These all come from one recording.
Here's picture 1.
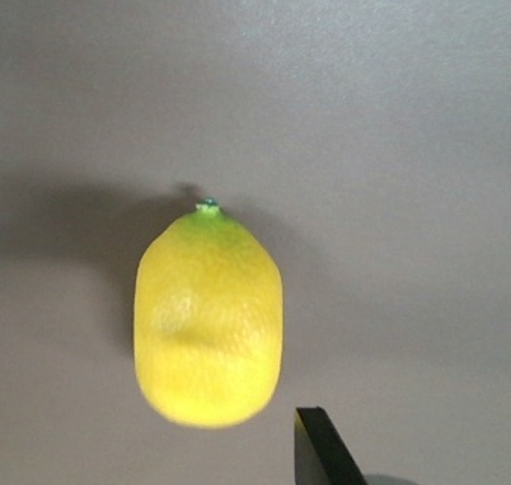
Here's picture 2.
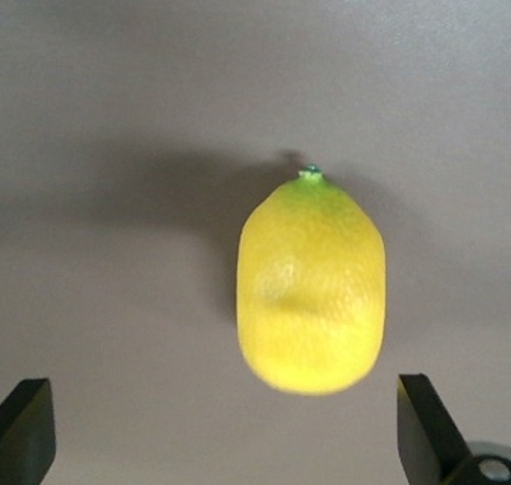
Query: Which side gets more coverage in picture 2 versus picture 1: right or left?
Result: left
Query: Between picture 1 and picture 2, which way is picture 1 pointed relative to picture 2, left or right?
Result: right
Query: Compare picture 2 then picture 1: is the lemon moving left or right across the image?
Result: left
